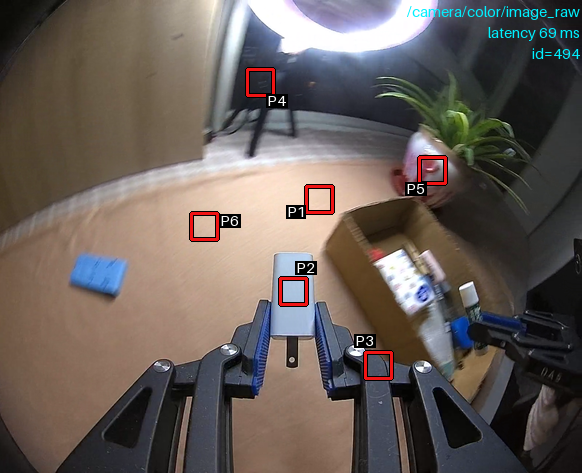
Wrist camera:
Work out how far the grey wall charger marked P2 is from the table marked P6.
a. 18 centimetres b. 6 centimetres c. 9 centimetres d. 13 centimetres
a. 18 centimetres
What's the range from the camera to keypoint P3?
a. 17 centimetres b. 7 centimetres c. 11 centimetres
b. 7 centimetres
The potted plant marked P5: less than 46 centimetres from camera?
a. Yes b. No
a. Yes
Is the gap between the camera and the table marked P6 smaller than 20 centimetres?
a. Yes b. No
b. No
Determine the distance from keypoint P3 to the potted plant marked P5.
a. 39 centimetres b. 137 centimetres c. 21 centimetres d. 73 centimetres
a. 39 centimetres
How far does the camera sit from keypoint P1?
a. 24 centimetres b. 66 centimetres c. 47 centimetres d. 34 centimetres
d. 34 centimetres
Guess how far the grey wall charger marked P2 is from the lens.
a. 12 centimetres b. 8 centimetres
a. 12 centimetres
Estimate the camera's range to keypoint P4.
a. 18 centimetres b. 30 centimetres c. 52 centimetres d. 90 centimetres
b. 30 centimetres
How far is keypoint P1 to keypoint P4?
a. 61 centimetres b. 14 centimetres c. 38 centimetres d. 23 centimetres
d. 23 centimetres
